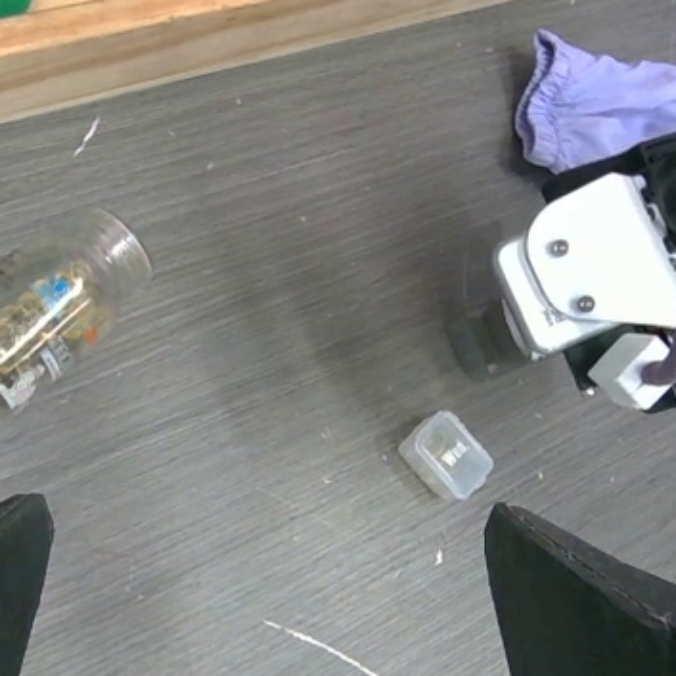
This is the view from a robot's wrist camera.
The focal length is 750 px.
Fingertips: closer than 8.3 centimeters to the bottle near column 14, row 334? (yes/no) no
